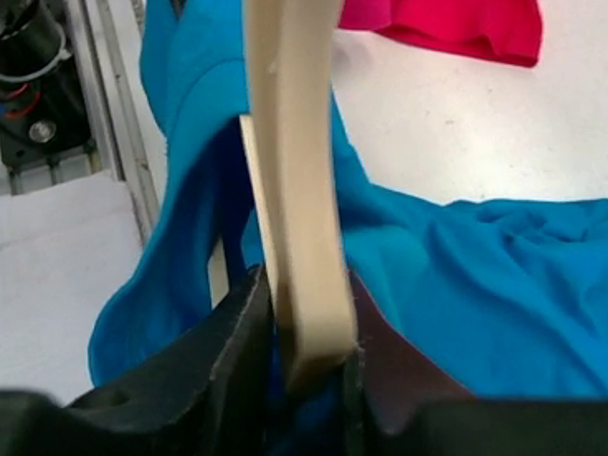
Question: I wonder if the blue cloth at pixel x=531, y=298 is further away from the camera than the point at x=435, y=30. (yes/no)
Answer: No

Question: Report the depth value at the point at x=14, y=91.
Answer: 20.1 inches

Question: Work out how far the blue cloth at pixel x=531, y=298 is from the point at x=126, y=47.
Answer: 15.1 inches

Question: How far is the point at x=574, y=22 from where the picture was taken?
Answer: 20.7 inches

